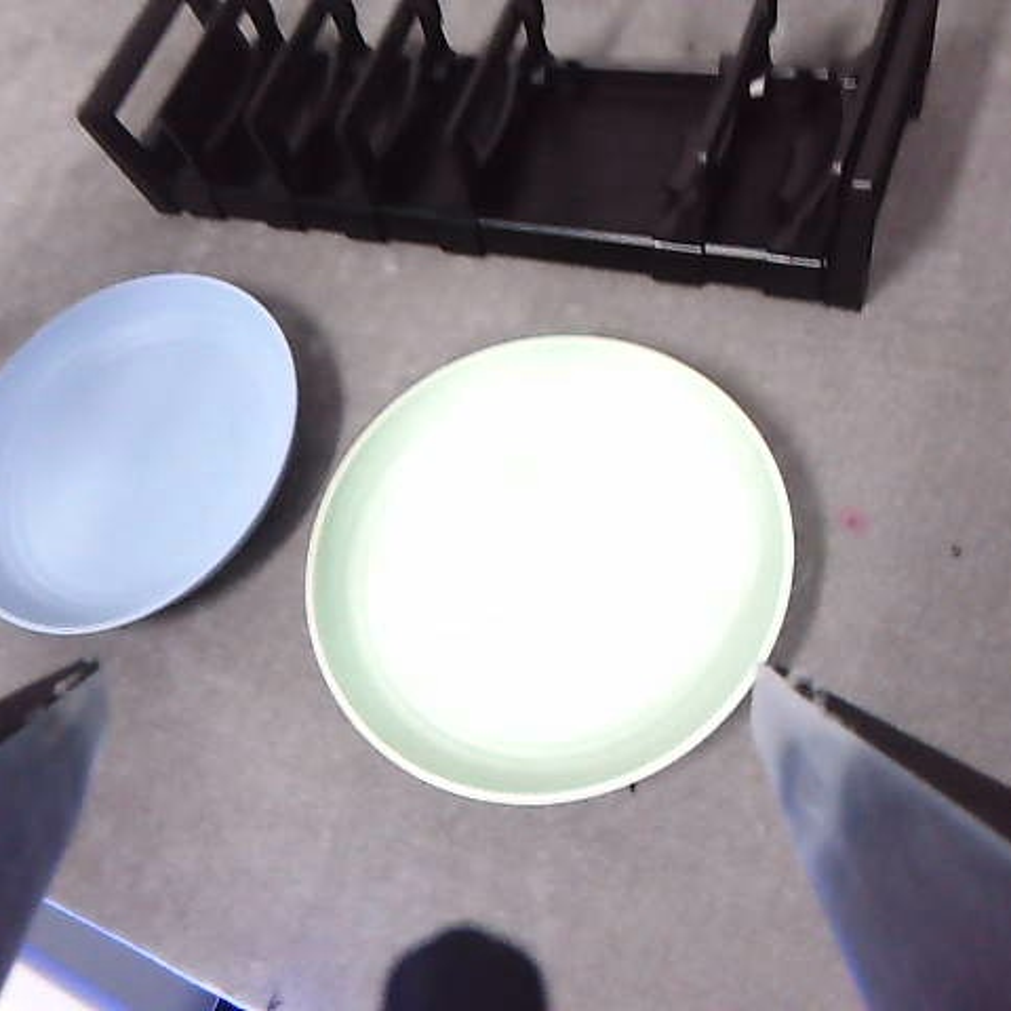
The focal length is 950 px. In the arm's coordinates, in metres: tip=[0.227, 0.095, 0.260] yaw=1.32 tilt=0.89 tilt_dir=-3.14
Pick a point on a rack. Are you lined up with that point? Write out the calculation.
Rack: at (510, 131)
Going straight down, the gripper lands at: (648, 877)
Offset right in the image ≈ -0.035 m
Offset up in the image ≈ 0.359 m
Image right, in the arm's axes = (cos(yaw), sin(yaw)) = (cos(1.32), sin(1.32)) = (0.248, 0.969)
Image up, in the arm's axes = (-sin(yaw), cos(yaw)) = (-0.969, 0.248)
Move = offset right * image right + offset up * image up = -0.035 * (0.248, 0.969) + 0.359 * (-0.969, 0.248) = (-0.357, 0.055) m
New position = tip + move = (0.227, 0.095) + (-0.357, 0.055) = (-0.130, 0.150) m
Length of the move = sqrt((-0.357)^2 + 0.055^2) = 0.361 m
Lined up (within 0.02 m)? 0.361 >= 0.02, so no
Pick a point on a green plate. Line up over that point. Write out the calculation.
Green plate: at (552, 565)
Going straight down, the gripper lands at: (648, 877)
Offset right in the image ≈ -0.028 m
Offset up in the image ≈ 0.124 m
Image right, in the arm's axes = (cos(yaw), sin(yaw)) = (cos(1.32), sin(1.32)) = (0.248, 0.969)
Image up, in the arm's axes = (-sin(yaw), cos(yaw)) = (-0.969, 0.248)
Move = offset right * image right + offset up * image up = -0.028 * (0.248, 0.969) + 0.124 * (-0.969, 0.248) = (-0.127, 0.004) m
New position = tip + move = (0.227, 0.095) + (-0.127, 0.004) = (0.100, 0.099) m
Length of the move = sqrt((-0.127)^2 + 0.004^2) = 0.127 m
Lined up before the move (within 0.02 m)? 0.127 >= 0.02, so no
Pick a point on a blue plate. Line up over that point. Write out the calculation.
Blue plate: at (123, 451)
Going straight down, the gripper lands at: (648, 877)
Offset right in the image ≈ -0.252 m
Offset up in the image ≈ 0.213 m
Image right, in the arm's axes = (cos(yaw), sin(yaw)) = (cos(1.32), sin(1.32)) = (0.248, 0.969)
Image up, in the arm's axes = (-sin(yaw), cos(yaw)) = (-0.969, 0.248)
Move = offset right * image right + offset up * image up = -0.252 * (0.248, 0.969) + 0.213 * (-0.969, 0.248) = (-0.269, -0.191) m
New position = tip + move = (0.227, 0.095) + (-0.269, -0.191) = (-0.042, -0.096) m
Length of the move = sqrt((-0.269)^2 + (-0.191)^2) = 0.330 m
Lined up before the move (within 0.02 m)? 0.330 >= 0.02, so no
